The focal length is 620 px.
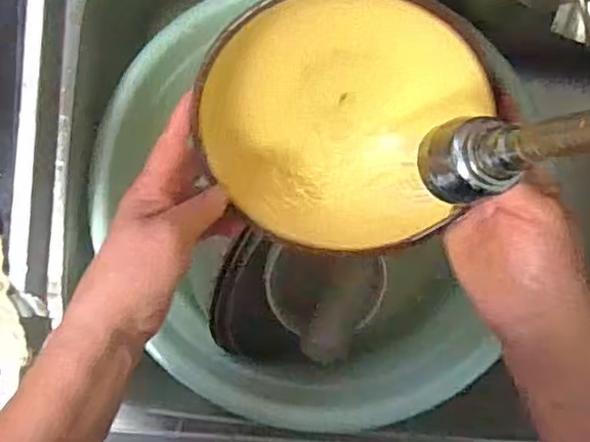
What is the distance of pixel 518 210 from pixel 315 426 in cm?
24.2

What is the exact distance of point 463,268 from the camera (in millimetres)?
386

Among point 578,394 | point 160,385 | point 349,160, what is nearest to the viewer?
point 578,394

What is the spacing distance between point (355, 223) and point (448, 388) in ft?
0.522

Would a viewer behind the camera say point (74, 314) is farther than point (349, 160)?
No

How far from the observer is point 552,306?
341 millimetres

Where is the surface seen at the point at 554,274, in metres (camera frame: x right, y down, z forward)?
(0.134, 0.025, 0.342)

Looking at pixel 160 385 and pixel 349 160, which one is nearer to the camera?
pixel 349 160

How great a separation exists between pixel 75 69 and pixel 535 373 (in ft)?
1.199

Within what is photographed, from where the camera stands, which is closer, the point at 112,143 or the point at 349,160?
the point at 349,160

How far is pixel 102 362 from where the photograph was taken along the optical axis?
0.334m

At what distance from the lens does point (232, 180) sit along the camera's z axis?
0.425 meters

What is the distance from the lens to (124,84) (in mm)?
503

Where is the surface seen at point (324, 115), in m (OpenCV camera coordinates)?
(0.020, -0.076, 0.429)

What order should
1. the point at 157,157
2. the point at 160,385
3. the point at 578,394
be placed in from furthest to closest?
1. the point at 160,385
2. the point at 157,157
3. the point at 578,394

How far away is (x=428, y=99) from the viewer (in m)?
0.425

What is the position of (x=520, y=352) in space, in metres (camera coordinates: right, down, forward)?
(0.118, 0.066, 0.353)

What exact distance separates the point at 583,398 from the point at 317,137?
0.216 metres

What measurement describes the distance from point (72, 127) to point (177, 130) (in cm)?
13.8

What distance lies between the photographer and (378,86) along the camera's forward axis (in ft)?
1.394

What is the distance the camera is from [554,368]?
34.0 centimetres

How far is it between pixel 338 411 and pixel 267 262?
0.423 feet

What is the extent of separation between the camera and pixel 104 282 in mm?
342
